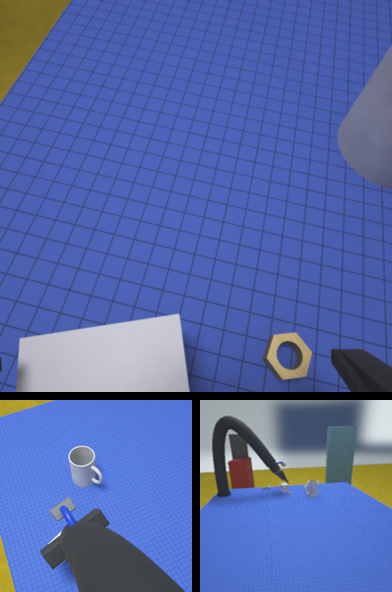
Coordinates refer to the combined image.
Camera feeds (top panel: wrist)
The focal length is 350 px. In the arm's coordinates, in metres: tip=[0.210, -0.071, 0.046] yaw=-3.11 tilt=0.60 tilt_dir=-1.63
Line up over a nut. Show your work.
Nut: at (300, 354)
Where the gripper would land if lowered straight down: (167, 361)
Gap right in the picture: about 0.063 m
Gap up in the picture: about 0.005 m
Picture right, in the arm's axes = (cos(yaw), sin(yaw)) = (cos(-3.11), sin(-3.11)) = (-1.000, -0.032)
Picture up, in the arm's axes = (-sin(yaw), cos(yaw)) = (0.032, -1.000)
Move = gap right * picture right + gap up * picture up = 0.063 * (-1.000, -0.032) + 0.005 * (0.032, -1.000) = (-0.063, -0.007) m
Target = tip + move = (0.210, -0.071) + (-0.063, -0.007) = (0.147, -0.078) m
Length of the move = sqrt((-0.063)^2 + (-0.007)^2) = 0.063 m
Lined up already (within 0.02 m)? 0.063 >= 0.02, so no
